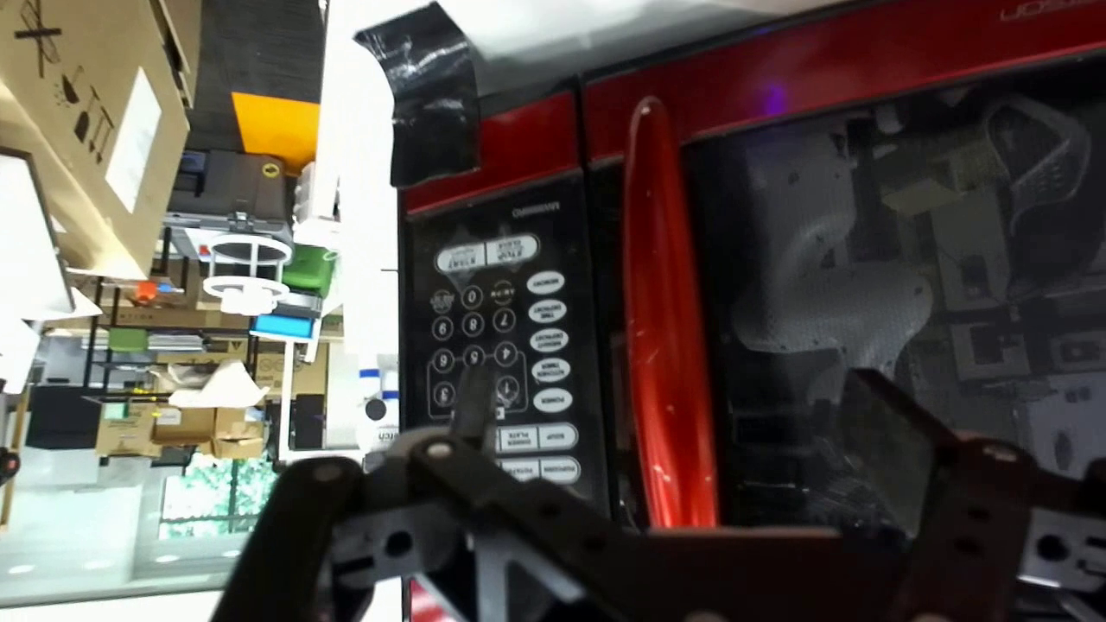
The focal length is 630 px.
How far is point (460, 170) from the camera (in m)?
0.30
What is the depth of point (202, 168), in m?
2.66
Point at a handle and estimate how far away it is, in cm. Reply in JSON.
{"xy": [664, 328], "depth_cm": 22.7}
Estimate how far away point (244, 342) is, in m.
3.66
